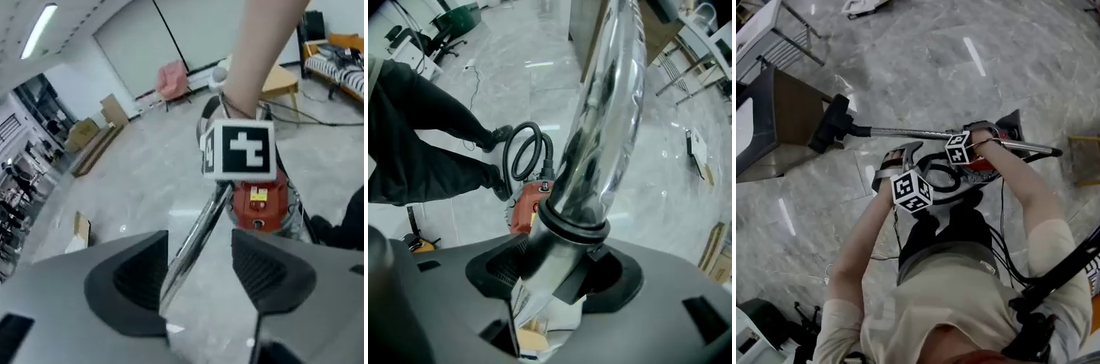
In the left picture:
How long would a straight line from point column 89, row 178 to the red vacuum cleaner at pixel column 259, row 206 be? About 2.97 meters
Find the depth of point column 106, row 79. About 2.93 meters
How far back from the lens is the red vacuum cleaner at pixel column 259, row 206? About 0.45 meters
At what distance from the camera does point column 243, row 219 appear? About 0.48 meters
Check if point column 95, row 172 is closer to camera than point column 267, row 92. No
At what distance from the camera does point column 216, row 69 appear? About 2.05 meters
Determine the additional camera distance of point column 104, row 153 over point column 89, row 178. About 0.49 meters
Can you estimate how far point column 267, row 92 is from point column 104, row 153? About 3.31 meters
